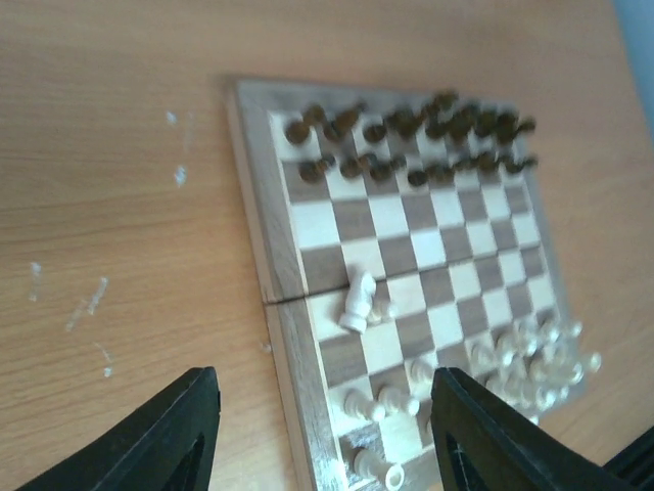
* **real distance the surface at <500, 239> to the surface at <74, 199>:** 31.9 centimetres
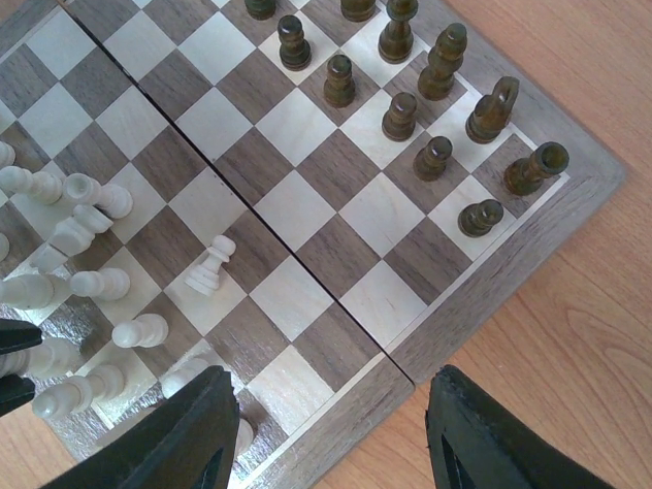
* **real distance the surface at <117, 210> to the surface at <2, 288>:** 5.6 centimetres
